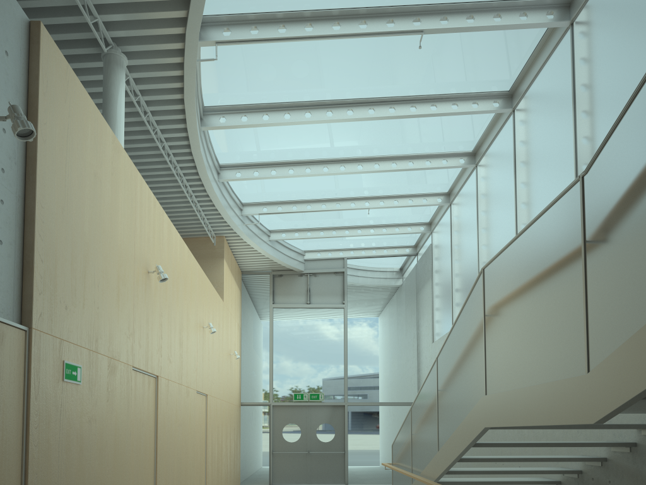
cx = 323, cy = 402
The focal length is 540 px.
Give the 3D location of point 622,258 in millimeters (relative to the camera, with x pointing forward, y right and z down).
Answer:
(2341, 1310, -631)

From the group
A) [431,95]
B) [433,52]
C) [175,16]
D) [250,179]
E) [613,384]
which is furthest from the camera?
[250,179]

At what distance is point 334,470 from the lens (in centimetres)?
1418

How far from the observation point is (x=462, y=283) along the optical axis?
10.3m

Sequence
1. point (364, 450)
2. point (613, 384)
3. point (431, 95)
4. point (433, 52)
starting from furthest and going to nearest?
point (364, 450) > point (431, 95) > point (433, 52) > point (613, 384)

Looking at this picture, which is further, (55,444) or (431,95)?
(431,95)

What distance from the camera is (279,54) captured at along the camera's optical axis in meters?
6.48

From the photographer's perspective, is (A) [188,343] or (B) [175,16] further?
(A) [188,343]

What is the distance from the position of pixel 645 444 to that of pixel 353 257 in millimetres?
10858

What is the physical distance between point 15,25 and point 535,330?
3.78 meters

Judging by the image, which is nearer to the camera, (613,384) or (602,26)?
(613,384)

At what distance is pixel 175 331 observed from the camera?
7194 millimetres

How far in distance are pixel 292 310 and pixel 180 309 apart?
7.06 meters

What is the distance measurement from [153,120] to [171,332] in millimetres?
2685

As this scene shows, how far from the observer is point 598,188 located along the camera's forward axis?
2538 mm

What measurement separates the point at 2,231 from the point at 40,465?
1.49 metres

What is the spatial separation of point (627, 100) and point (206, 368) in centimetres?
692

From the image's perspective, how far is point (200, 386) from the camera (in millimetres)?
8829

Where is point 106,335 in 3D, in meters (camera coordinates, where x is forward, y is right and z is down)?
(4.72, -1.91, -0.59)

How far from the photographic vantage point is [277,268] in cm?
1420

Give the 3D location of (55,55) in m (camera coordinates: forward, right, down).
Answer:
(3.78, -1.89, -2.45)

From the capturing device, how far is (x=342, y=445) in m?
14.2

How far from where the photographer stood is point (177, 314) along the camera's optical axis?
7.30m
